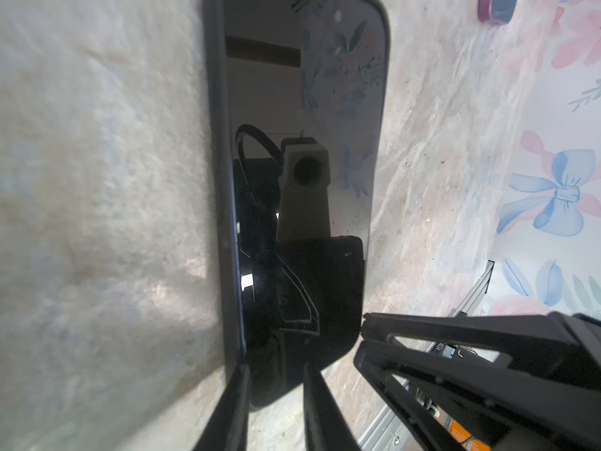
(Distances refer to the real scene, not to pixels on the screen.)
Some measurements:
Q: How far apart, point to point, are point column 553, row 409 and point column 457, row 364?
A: That's roughly 2.5 centimetres.
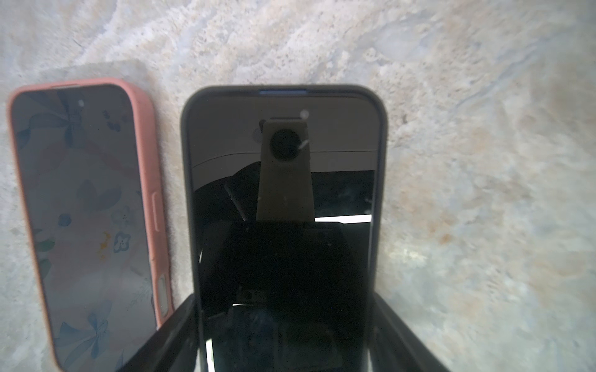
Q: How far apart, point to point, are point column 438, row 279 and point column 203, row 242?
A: That's roughly 10.5 centimetres.
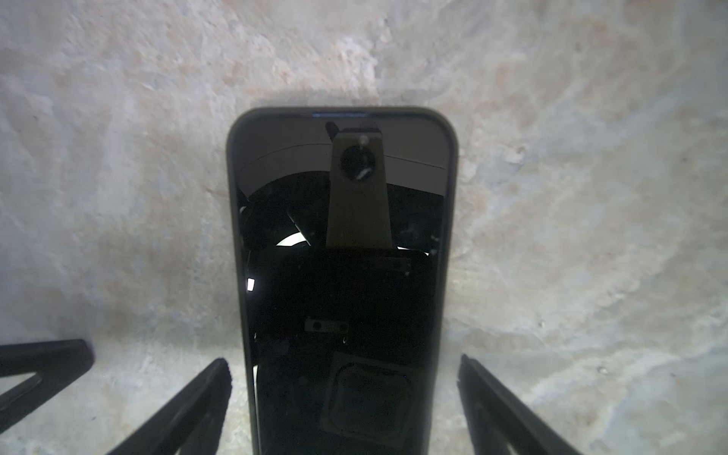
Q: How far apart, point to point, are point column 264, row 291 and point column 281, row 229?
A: That's roughly 2.5 centimetres.
